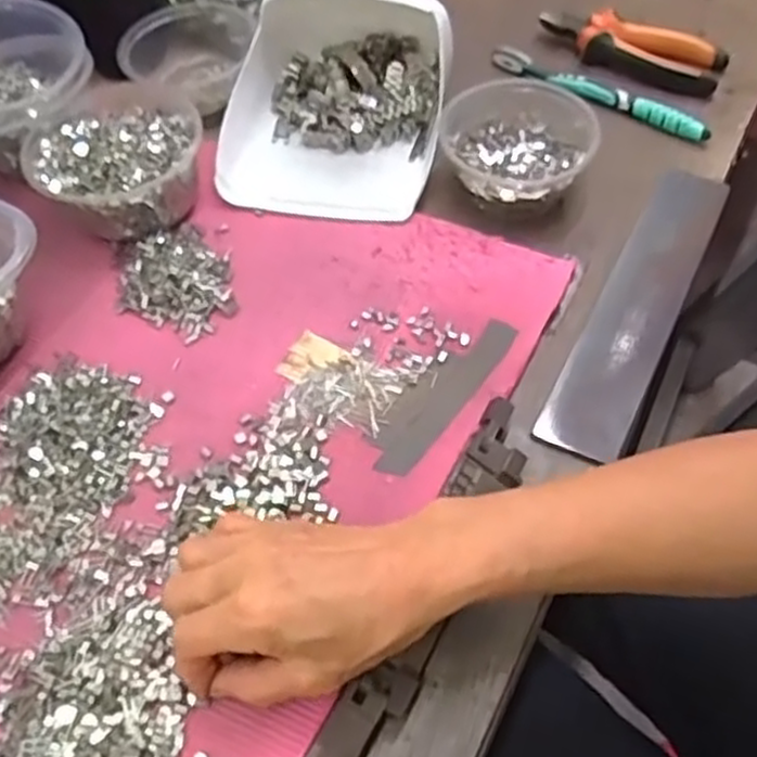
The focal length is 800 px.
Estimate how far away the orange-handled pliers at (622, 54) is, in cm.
65.2
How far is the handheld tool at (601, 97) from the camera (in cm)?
63.0
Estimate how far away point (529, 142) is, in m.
0.539
